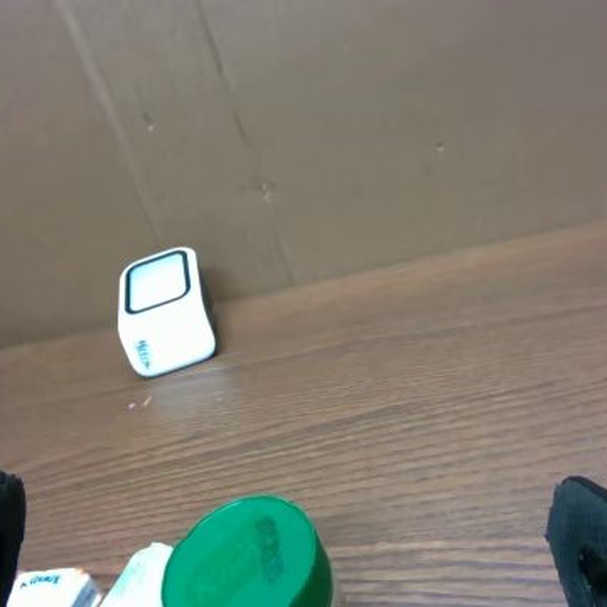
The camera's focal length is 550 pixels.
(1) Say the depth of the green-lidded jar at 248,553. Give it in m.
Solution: approximately 0.222 m
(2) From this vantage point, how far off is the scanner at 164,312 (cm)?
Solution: approximately 54.0 cm
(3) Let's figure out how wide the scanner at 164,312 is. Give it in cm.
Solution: approximately 9.4 cm
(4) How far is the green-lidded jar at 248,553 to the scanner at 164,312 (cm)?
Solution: approximately 34.9 cm
